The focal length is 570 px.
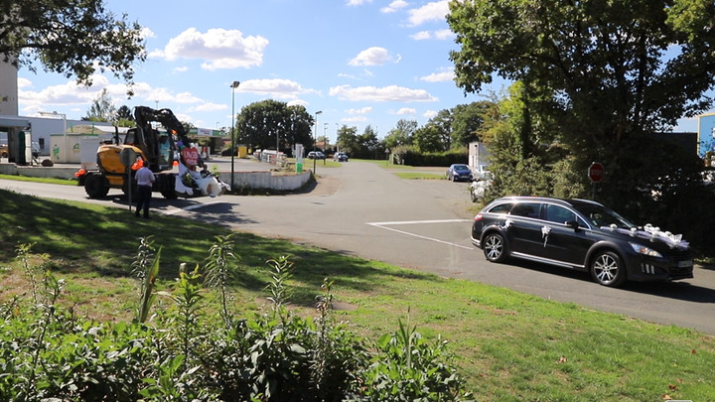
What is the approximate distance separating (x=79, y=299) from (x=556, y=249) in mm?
9326

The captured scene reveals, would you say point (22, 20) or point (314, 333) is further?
point (22, 20)

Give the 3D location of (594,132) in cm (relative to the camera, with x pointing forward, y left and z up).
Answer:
(1706, -715, 207)

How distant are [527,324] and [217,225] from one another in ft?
40.0

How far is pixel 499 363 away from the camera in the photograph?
17.1 ft

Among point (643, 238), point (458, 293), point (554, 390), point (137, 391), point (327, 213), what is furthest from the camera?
point (327, 213)

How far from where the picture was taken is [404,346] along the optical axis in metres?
3.42

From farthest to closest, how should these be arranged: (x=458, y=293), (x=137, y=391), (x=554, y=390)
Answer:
(x=458, y=293), (x=554, y=390), (x=137, y=391)

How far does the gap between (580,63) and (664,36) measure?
2345 mm

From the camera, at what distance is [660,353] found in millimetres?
5992

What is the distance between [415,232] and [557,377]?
43.2 feet

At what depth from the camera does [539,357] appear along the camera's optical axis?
5.49 metres

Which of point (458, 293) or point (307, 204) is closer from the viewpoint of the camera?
point (458, 293)

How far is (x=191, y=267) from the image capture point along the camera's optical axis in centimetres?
945

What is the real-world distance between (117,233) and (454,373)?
36.9ft

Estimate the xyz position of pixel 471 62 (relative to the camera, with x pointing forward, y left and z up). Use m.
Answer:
(18.45, -3.71, 4.53)

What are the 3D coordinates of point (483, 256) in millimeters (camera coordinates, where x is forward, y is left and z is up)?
(14320, -3165, -1400)

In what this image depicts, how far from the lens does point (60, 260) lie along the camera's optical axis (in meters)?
9.23

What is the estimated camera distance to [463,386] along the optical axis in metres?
3.30

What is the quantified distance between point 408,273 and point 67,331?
769cm

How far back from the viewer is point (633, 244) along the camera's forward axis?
11010 mm

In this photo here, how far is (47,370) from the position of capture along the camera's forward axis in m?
3.08

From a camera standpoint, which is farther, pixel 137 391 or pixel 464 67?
pixel 464 67
